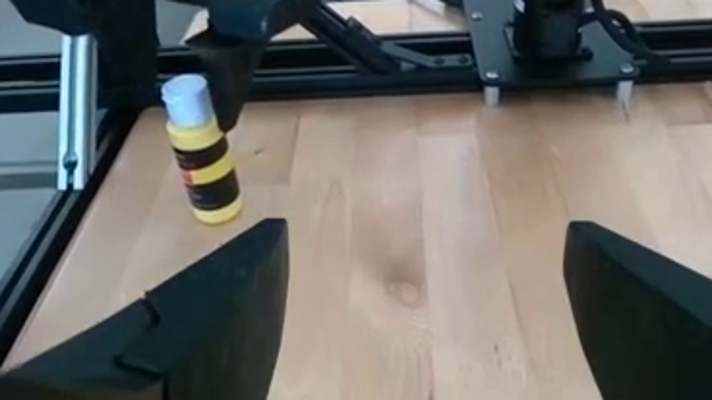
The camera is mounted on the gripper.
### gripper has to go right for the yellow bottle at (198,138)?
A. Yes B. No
B

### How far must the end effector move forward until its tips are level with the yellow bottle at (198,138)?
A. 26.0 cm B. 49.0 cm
A

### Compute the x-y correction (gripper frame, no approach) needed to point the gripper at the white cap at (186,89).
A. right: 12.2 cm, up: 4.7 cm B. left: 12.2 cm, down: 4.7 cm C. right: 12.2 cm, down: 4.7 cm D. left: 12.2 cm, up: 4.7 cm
B

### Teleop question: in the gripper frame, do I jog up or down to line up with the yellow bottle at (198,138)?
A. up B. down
B

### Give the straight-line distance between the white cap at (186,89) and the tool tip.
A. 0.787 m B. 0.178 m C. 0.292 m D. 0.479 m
C

